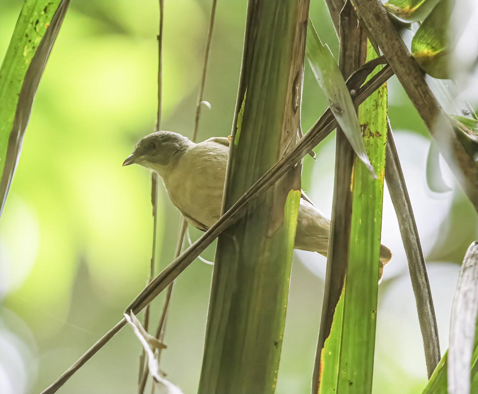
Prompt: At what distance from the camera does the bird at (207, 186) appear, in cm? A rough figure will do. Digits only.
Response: 40

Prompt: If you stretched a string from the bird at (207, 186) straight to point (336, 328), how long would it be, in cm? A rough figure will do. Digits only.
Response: 17

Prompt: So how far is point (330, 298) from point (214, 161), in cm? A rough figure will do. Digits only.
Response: 17

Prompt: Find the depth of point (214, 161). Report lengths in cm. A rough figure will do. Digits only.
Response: 41

